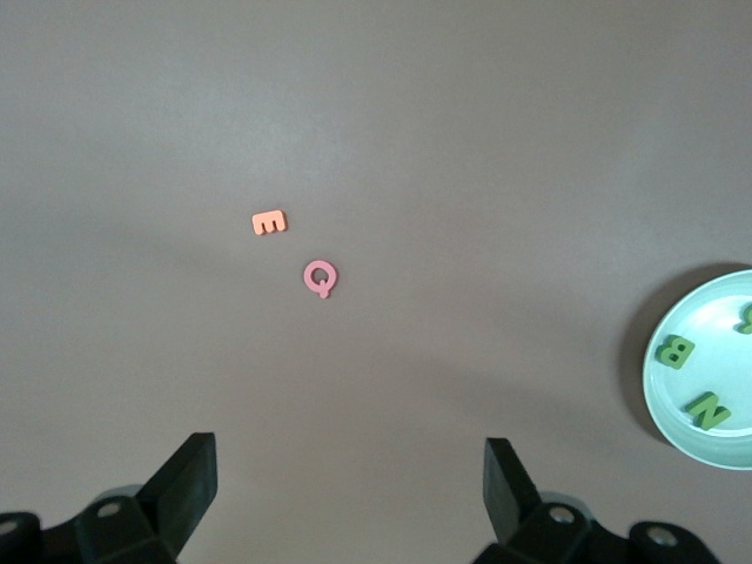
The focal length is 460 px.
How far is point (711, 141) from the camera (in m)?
0.42
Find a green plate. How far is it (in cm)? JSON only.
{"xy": [720, 340], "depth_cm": 44.3}
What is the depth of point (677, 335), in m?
0.44
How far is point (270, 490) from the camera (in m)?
0.51
